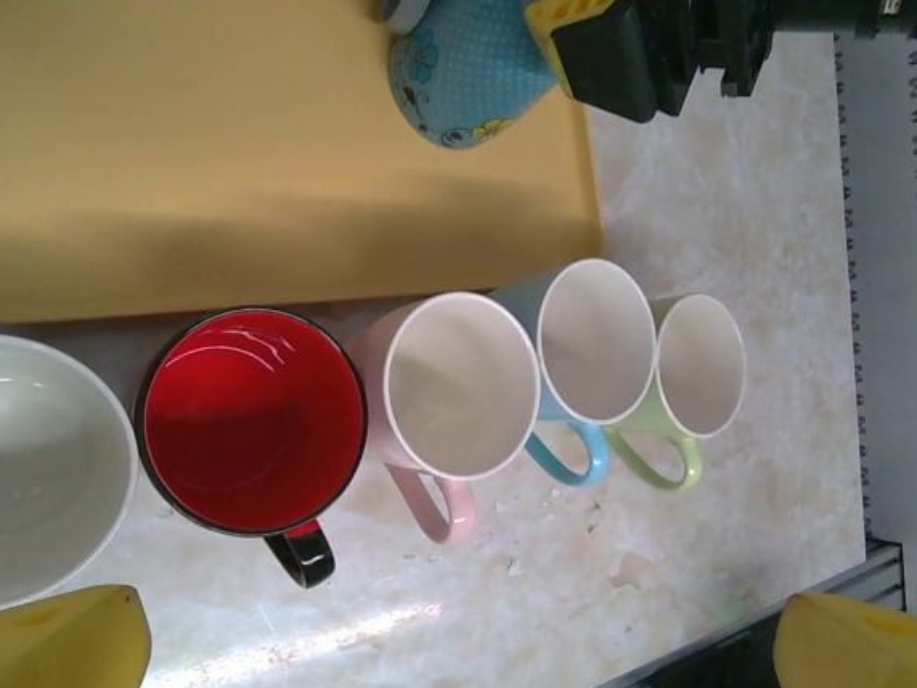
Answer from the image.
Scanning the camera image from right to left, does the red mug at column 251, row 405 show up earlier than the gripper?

no

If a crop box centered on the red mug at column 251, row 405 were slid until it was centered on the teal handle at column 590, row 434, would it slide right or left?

right

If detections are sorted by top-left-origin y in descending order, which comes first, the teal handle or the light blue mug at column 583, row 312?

the teal handle

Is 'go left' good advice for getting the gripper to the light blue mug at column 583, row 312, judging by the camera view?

no

